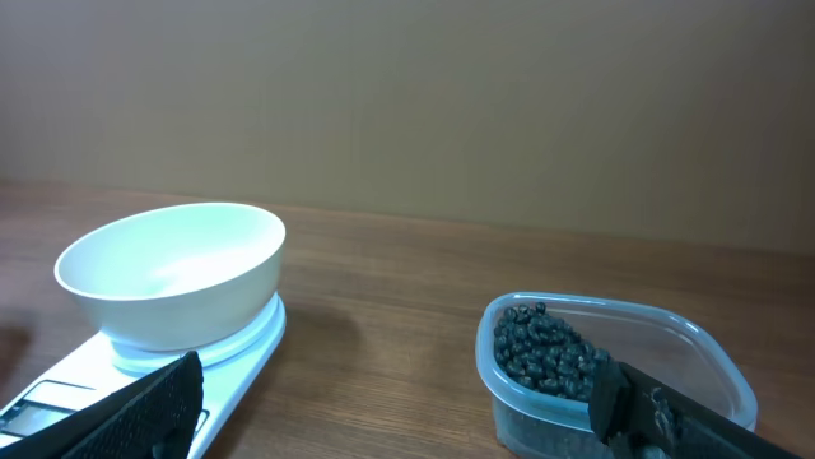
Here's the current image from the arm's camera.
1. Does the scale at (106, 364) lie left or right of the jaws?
left
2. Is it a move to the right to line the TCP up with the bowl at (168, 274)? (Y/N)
N
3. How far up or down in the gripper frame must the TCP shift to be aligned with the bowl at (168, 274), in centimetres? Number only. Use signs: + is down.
13.1
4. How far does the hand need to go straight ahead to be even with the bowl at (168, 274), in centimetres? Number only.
26.4
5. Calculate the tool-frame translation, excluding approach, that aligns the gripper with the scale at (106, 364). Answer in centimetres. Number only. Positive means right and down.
(-23.2, 15.6)
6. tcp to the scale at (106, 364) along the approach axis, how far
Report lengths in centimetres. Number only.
17.2
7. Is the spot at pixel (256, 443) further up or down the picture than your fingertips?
down
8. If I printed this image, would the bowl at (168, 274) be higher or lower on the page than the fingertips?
higher
